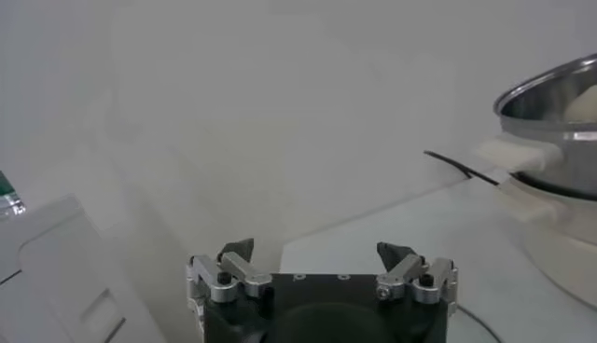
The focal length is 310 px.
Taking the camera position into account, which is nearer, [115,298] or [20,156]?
[115,298]

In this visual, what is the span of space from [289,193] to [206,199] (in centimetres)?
19.4

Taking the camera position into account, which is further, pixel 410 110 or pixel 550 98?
pixel 410 110

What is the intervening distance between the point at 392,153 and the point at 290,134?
0.740ft

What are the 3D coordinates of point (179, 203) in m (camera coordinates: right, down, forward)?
(-0.281, 0.072, 0.715)

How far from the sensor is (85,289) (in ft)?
1.78

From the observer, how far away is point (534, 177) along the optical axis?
1.054 feet

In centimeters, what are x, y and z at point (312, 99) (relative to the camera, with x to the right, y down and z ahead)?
(2.7, -15.3, 63.7)

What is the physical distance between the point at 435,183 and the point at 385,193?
113 mm

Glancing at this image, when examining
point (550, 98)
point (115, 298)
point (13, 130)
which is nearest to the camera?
point (550, 98)

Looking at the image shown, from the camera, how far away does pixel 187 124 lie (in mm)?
659

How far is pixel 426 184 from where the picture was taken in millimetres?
692

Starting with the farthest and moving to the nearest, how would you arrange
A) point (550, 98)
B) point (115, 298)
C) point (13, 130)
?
point (13, 130) → point (115, 298) → point (550, 98)

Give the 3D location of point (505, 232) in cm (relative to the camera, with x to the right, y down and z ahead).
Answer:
(33.3, 9.7, 49.4)

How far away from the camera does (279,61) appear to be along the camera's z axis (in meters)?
0.62

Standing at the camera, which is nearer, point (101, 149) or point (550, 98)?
point (550, 98)

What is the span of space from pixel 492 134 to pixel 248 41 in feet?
1.79

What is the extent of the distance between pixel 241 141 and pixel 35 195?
509 millimetres

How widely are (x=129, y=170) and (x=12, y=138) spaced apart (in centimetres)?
25.9

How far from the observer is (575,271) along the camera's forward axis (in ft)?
1.06

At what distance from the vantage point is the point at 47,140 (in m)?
0.67

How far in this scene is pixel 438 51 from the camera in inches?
23.83

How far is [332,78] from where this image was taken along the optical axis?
0.62m
